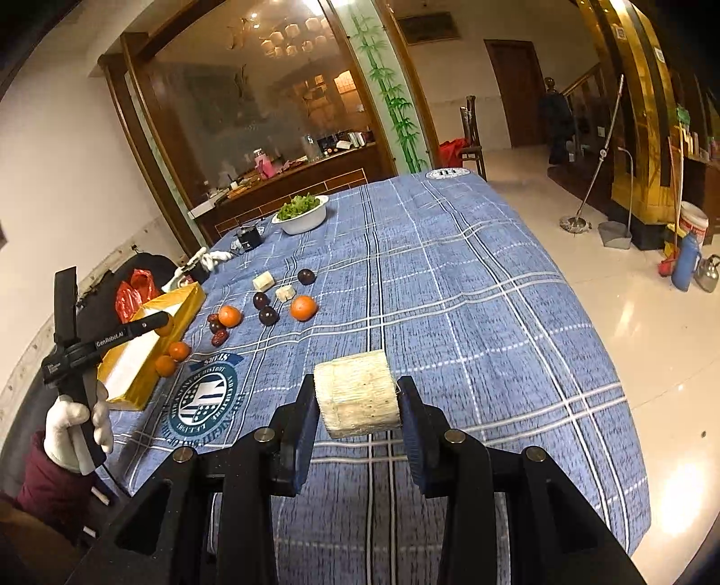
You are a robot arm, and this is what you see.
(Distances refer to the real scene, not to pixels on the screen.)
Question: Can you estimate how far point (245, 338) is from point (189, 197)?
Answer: about 61.1 in

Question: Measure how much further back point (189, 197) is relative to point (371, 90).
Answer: about 14.4 in

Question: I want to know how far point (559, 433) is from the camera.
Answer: about 5.5 in

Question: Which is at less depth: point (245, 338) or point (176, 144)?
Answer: point (245, 338)

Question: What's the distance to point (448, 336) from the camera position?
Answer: about 10.0 in

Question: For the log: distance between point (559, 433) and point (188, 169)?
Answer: about 78.8 in

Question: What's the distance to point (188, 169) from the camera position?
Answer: about 54.2 in

